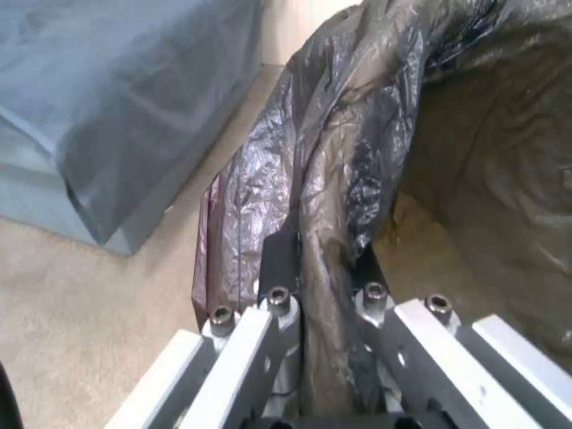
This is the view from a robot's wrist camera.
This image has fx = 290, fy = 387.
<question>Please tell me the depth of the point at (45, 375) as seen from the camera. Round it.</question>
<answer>about 44 cm</answer>
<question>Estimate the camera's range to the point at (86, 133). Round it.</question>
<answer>about 38 cm</answer>
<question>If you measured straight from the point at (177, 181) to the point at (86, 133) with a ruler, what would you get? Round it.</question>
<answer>about 28 cm</answer>
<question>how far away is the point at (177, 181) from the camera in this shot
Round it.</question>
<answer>about 67 cm</answer>
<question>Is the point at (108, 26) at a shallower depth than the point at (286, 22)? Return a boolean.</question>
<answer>true</answer>
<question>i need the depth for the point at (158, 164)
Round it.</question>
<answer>about 53 cm</answer>
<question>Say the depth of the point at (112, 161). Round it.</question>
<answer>about 43 cm</answer>
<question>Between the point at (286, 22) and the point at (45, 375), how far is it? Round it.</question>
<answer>about 98 cm</answer>
